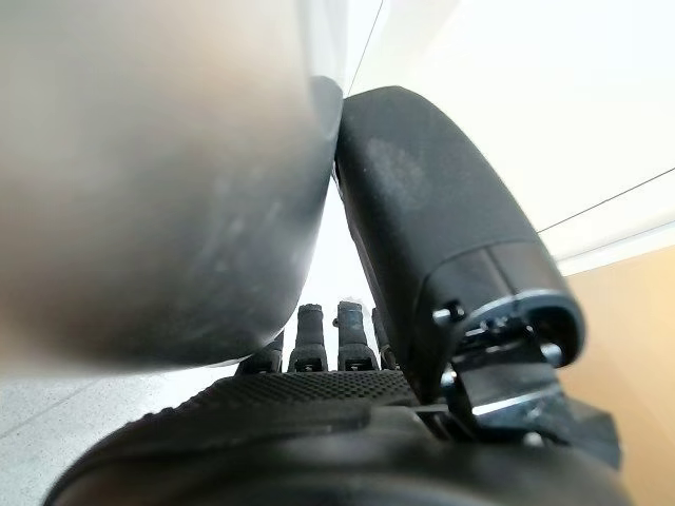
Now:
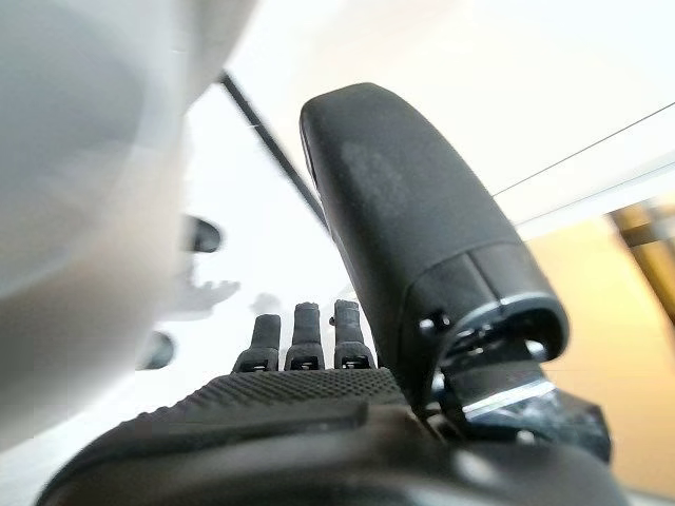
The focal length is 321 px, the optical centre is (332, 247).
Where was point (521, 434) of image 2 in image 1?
on the gripper
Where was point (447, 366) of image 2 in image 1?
on the gripper
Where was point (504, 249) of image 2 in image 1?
on the gripper
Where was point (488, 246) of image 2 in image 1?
on the gripper
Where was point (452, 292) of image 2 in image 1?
on the gripper
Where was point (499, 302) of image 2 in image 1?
on the gripper
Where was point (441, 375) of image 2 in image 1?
on the gripper
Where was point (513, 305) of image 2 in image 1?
on the gripper
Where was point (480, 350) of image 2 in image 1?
on the gripper
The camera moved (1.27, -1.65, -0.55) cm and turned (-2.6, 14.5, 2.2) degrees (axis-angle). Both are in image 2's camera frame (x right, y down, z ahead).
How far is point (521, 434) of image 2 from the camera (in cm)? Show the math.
In image 1: it moves with the camera, so can't triangulate
Depth ~ 4.7 cm
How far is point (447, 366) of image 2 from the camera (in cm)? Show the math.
In image 1: it moves with the camera, so can't triangulate
Depth ~ 5.2 cm
